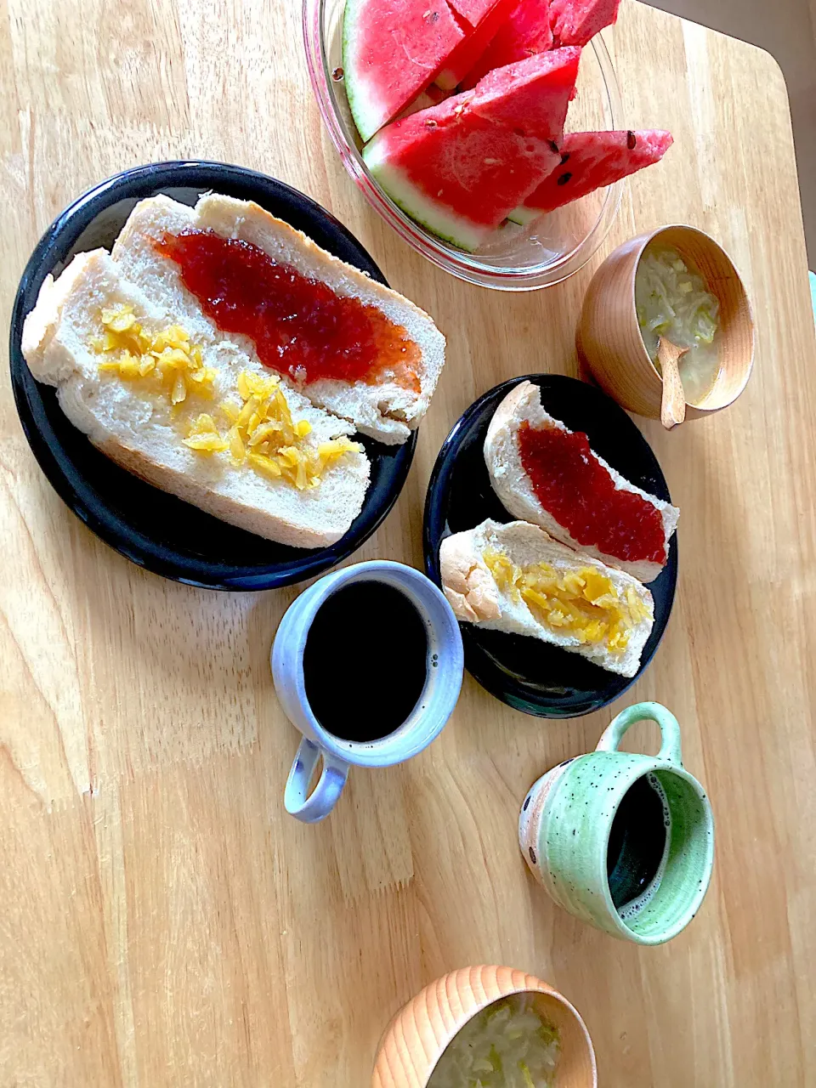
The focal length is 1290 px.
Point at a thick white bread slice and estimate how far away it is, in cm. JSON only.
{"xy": [155, 426], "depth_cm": 69.0}
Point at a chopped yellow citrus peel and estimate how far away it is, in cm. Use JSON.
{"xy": [244, 416], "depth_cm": 71.1}
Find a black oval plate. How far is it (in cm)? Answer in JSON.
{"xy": [117, 489], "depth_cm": 69.8}
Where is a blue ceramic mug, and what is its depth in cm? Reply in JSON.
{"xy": [395, 740], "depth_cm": 71.1}
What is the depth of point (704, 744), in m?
0.89
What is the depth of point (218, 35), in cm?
76.8
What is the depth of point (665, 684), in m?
0.88
